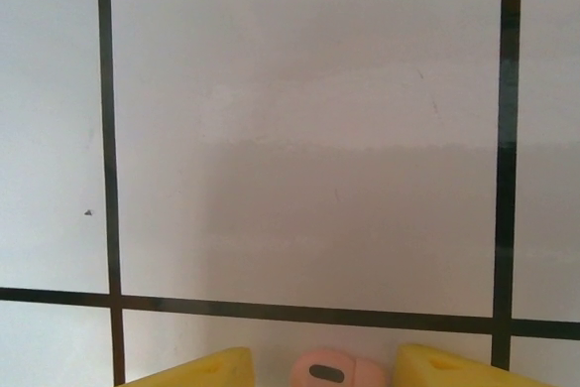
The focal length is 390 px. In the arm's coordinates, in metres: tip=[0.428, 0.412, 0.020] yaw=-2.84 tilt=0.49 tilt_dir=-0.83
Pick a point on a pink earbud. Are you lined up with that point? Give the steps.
Pink earbud: pixel (335, 386)
Going straight down, the gripper lands at: (326, 364)
Gap right in the picture ≈ 0.003 m
Gap up in the picture ≈ -0.004 m
Picture right, in the arm's axes = (cos(yaw), sin(yaw)) = (cos(-2.84), sin(-2.84)) = (-0.955, -0.297)
Picture up, in the arm's axes = (-sin(yaw), cos(yaw)) = (0.297, -0.955)
Move = gap right · picture right + gap up · picture up = 0.003 · (-0.955, -0.297) + (-0.004) · (0.297, -0.955) = (-0.004, 0.003) m
Target = tip + move = (0.428, 0.412) + (-0.004, 0.003) = (0.424, 0.415) m
Length of the move = √((-0.004)² + 0.003²) = 0.005 m
Lined up (within 0.02 m)? 0.005 < 0.02, so yes
